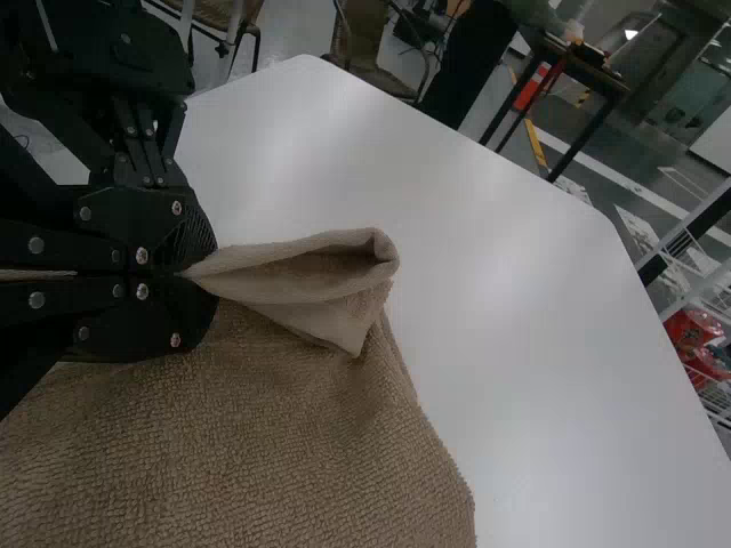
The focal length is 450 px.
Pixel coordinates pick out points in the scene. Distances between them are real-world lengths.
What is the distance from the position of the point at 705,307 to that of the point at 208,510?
4.334 ft

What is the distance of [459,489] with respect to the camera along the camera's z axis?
241mm

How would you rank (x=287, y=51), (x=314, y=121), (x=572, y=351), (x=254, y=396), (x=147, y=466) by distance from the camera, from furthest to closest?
1. (x=287, y=51)
2. (x=314, y=121)
3. (x=572, y=351)
4. (x=254, y=396)
5. (x=147, y=466)

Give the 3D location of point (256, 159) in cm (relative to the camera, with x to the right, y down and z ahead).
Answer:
(-11.0, -10.8, 43.3)

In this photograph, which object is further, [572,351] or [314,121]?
[314,121]

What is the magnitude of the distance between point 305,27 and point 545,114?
322.1 centimetres

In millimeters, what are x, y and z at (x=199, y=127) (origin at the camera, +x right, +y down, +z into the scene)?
(-164, -139, 430)

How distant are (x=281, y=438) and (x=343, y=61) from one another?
2189mm

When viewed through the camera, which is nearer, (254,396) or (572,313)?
(254,396)

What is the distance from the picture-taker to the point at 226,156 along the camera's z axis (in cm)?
41.4

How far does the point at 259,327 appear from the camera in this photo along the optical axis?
267mm

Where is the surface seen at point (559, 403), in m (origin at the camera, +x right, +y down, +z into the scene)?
(0.147, 0.104, 0.349)

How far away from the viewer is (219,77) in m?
1.430

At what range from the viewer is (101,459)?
0.615ft

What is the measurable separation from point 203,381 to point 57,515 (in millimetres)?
78

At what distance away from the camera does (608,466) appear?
0.319 metres

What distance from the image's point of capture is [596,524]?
0.277 metres

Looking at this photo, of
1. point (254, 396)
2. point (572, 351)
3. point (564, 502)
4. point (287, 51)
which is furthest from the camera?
point (287, 51)

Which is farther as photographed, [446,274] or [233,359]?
[446,274]

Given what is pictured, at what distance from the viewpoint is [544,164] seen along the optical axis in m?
3.939

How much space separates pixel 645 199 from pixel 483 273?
17.411 feet

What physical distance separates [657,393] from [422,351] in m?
0.257

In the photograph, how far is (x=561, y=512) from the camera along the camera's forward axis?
0.273m
